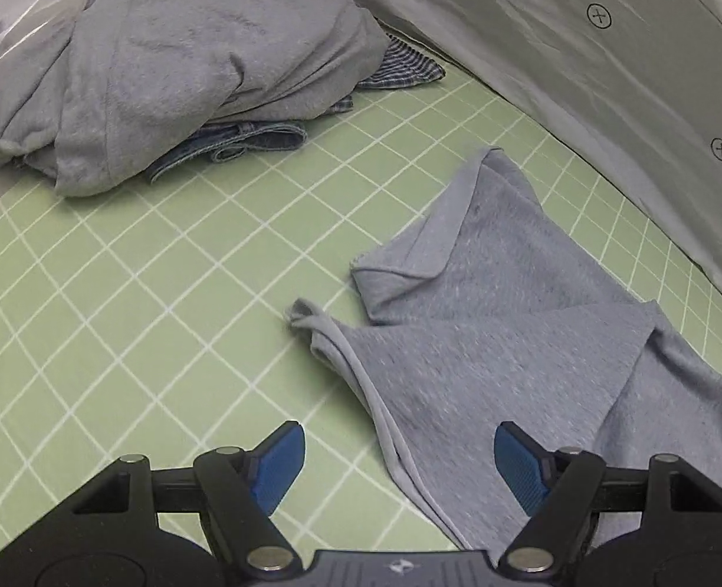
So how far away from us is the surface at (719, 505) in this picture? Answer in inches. 2.3 in
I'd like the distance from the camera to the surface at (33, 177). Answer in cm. 30.3 cm
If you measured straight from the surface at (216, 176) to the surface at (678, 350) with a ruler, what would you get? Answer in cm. 42.8 cm
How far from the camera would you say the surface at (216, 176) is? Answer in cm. 33.3 cm
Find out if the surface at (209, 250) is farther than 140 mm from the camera yes
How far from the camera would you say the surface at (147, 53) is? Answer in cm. 27.7 cm
